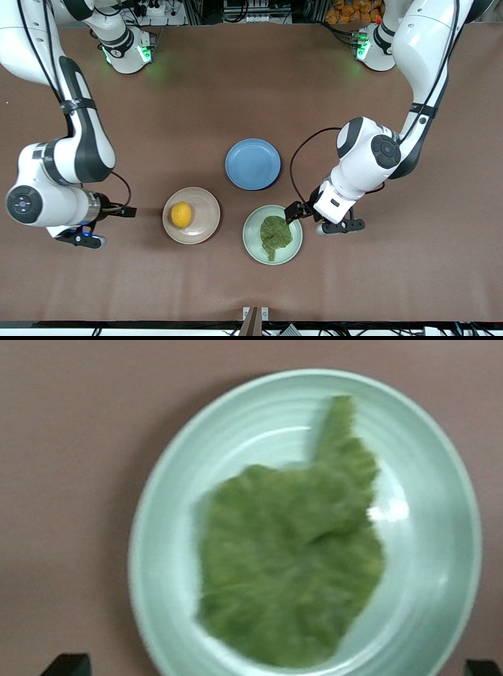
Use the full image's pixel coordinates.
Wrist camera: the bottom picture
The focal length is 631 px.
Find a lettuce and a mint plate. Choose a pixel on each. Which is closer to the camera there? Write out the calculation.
Lettuce: at (289, 566), depth: about 34.1 cm
Mint plate: at (434, 541), depth: about 37.5 cm
Depths: 34.1 < 37.5
Answer: lettuce
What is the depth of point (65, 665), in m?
0.140
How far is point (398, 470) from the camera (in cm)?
37.0
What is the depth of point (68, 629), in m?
0.311
